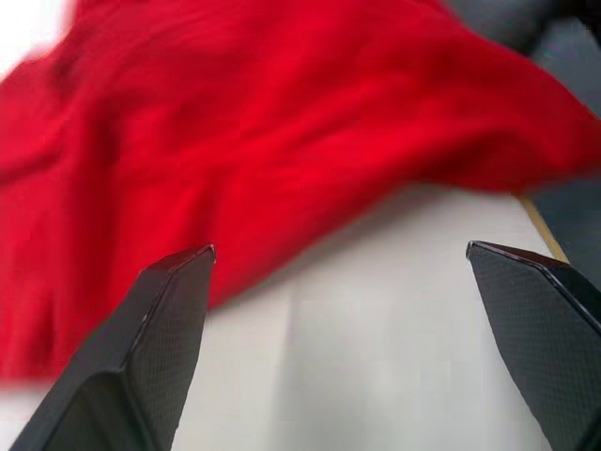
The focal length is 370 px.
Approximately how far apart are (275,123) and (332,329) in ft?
0.273

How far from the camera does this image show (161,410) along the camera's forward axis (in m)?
0.065

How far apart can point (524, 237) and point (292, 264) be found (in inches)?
3.32

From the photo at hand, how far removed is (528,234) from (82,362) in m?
0.139

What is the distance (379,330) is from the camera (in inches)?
4.89

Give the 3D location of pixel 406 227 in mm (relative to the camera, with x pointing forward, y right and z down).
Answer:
(136, 39, 1)

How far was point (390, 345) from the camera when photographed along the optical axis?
12.0cm

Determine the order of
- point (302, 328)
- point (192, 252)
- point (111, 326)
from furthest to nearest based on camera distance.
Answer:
point (302, 328) > point (192, 252) > point (111, 326)

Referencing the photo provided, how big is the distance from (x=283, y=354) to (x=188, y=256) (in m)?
0.065

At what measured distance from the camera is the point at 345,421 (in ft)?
0.376

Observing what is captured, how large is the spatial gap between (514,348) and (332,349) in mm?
60

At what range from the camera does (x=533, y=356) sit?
73mm

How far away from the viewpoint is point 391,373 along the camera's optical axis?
0.380 ft

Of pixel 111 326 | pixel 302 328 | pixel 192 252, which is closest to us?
pixel 111 326

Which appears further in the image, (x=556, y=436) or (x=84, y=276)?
(x=84, y=276)

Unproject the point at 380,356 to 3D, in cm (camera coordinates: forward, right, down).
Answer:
(12.0, 2.6, 4.3)

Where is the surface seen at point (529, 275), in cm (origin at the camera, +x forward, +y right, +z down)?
(7.5, 4.7, 1.0)

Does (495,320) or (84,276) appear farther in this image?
(84,276)

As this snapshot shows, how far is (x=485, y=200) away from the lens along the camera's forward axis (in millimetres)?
134

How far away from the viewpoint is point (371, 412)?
4.46 inches

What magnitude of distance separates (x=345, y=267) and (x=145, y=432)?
0.091m

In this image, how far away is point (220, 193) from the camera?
0.149m

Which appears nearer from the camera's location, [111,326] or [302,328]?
[111,326]
